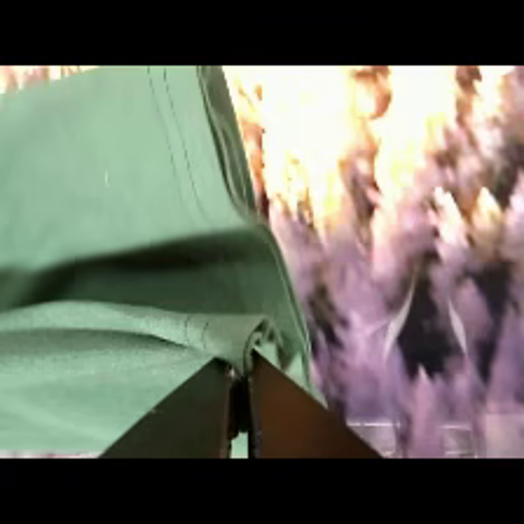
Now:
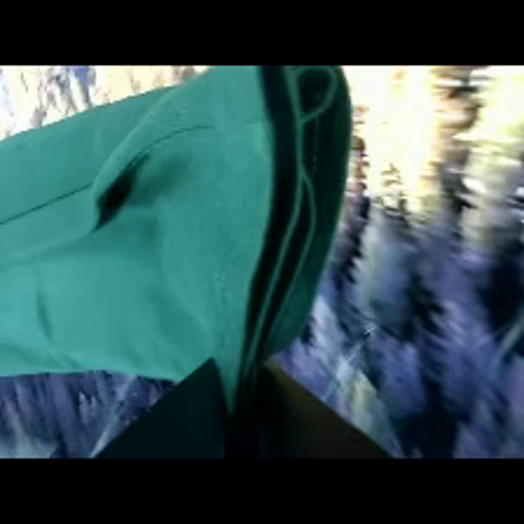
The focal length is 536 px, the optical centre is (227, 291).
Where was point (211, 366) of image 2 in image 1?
on the gripper
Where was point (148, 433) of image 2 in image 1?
on the gripper
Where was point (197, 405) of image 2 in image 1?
on the gripper
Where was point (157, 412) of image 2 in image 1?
on the gripper
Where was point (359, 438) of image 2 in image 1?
on the gripper
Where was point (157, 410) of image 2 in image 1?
on the gripper
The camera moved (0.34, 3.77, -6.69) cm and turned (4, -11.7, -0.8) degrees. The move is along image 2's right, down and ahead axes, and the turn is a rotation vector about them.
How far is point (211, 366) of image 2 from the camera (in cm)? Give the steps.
Same point in image 1: it moves with the camera, so can't triangulate
Estimated depth: about 14.7 cm
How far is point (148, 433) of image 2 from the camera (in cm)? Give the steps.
Same point in image 1: it moves with the camera, so can't triangulate
Estimated depth: about 10.6 cm
